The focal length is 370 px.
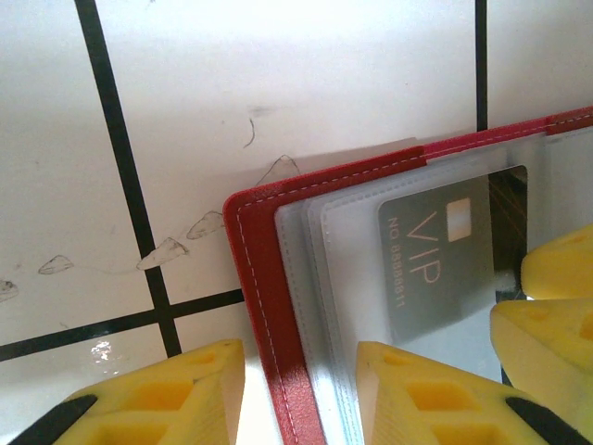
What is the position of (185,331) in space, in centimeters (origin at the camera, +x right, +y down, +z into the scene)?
(-2.9, 2.9, 9.8)

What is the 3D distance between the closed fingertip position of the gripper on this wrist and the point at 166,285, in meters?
0.039

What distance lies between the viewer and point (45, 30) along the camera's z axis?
0.076 meters

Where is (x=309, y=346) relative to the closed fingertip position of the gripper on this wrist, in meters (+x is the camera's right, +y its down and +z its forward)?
(0.003, -0.002, 0.003)

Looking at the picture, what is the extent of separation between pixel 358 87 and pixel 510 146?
49 mm

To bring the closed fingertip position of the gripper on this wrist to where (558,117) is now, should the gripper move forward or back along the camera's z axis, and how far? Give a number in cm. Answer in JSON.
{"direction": "forward", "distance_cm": 2.0}

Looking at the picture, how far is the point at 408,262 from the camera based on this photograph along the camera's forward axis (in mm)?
98

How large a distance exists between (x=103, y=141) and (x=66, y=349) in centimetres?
5.2

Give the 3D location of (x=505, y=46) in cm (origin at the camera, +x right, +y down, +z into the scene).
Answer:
(6.1, -5.2, 10.6)

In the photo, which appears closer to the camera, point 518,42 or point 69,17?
point 69,17

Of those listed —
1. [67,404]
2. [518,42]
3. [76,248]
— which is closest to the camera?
[67,404]

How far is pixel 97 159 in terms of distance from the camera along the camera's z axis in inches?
3.28

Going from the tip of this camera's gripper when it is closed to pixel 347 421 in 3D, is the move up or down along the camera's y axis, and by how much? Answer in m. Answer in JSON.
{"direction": "down", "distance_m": 0.022}

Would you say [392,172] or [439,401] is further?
[392,172]

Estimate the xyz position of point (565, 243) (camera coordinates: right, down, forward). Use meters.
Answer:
(0.079, 0.005, 0.106)

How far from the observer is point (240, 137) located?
9.1 cm

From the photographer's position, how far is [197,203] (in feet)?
0.300

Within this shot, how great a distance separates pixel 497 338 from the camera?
0.314 feet

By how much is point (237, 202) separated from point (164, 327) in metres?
0.039

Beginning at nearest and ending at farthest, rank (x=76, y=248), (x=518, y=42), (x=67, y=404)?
(x=67, y=404) → (x=76, y=248) → (x=518, y=42)

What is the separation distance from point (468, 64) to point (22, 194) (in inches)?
4.68

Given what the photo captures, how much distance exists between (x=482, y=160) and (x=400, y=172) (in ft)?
0.079

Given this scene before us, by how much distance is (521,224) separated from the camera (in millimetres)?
111

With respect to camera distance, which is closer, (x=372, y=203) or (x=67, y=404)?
(x=67, y=404)

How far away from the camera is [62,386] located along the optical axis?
0.092 metres

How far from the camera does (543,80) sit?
11.2 cm

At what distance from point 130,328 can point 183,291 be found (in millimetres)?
16
